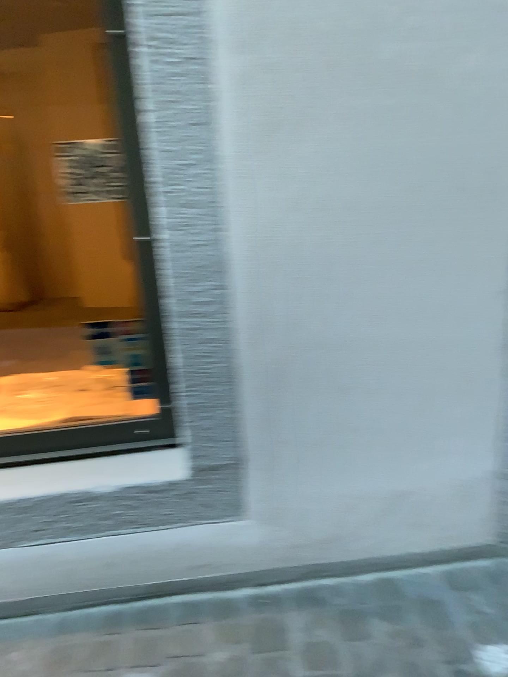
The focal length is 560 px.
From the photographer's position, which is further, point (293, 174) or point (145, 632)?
point (145, 632)

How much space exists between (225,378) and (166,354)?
6.5 inches

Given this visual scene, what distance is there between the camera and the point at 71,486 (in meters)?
1.49

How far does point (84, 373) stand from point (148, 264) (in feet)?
2.15

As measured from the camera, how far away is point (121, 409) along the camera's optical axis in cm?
166

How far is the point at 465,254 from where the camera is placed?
55.3 inches

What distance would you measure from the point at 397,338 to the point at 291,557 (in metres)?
0.70

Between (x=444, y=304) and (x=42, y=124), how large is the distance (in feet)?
11.5

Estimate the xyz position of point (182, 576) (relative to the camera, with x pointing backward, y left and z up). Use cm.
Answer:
(-159, 20, -69)

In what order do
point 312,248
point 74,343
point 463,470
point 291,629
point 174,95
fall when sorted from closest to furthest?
point 174,95 < point 312,248 < point 291,629 < point 463,470 < point 74,343

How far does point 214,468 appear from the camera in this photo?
1.51 meters

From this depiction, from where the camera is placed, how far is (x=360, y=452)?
1533mm

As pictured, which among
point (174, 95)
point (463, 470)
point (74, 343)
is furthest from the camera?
point (74, 343)

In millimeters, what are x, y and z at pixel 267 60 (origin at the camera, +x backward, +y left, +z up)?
(-1226, -31, 588)

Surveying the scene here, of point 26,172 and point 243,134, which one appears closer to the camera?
point 243,134

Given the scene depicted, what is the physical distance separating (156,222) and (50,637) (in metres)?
1.12

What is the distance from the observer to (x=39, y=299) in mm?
4355

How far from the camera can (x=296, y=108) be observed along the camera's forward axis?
1.26 m

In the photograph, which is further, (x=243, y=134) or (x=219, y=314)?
(x=219, y=314)

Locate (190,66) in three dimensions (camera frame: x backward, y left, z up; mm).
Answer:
(-1216, 135, 571)

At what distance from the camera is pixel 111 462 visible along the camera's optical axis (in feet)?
5.07

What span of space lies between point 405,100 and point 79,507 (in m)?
1.30

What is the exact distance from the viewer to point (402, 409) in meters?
1.51
